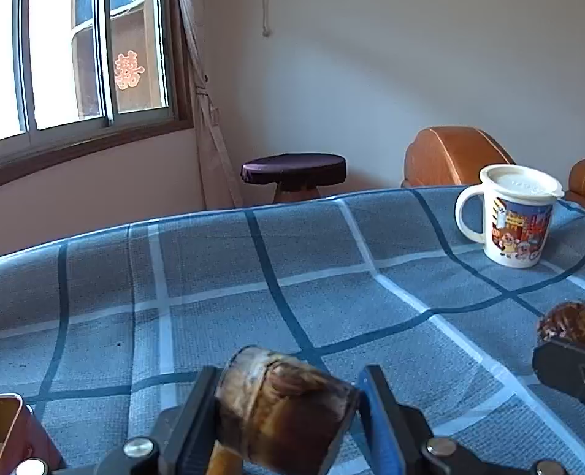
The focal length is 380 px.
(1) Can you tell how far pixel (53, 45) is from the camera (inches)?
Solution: 48.3 in
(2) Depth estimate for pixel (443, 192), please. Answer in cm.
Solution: 45.6 cm
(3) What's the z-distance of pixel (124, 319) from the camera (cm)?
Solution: 31.0 cm
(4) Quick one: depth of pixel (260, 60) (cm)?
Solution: 234.5 cm
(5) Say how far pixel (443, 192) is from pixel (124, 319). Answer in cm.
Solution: 39.9 cm
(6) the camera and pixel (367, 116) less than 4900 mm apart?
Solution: Yes
